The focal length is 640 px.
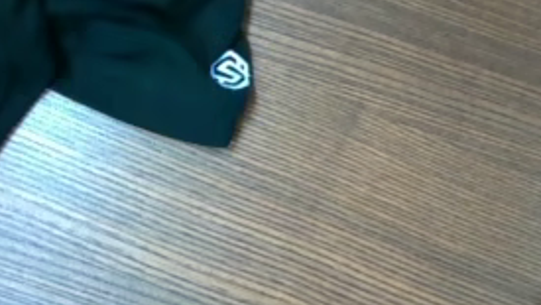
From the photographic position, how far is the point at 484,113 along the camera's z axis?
0.899ft

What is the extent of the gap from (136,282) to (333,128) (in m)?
0.10

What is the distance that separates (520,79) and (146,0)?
163 mm

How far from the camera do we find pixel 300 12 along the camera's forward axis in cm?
27.5

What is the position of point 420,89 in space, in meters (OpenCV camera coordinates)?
(0.066, -0.028, 0.274)

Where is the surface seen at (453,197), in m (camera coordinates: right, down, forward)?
(0.080, 0.020, 0.272)

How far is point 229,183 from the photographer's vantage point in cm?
27.1

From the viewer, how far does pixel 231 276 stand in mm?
269

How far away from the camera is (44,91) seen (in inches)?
10.67

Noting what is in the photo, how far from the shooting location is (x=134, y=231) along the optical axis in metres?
0.27

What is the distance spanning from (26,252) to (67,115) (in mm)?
58

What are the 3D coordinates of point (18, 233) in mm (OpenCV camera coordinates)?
(-100, 32, 268)

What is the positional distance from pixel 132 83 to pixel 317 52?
7.8 centimetres

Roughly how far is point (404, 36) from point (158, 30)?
0.10 metres

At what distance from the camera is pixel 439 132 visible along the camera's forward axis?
0.27 m

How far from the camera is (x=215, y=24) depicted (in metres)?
0.26

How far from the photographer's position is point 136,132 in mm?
271

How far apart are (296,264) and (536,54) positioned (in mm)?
142
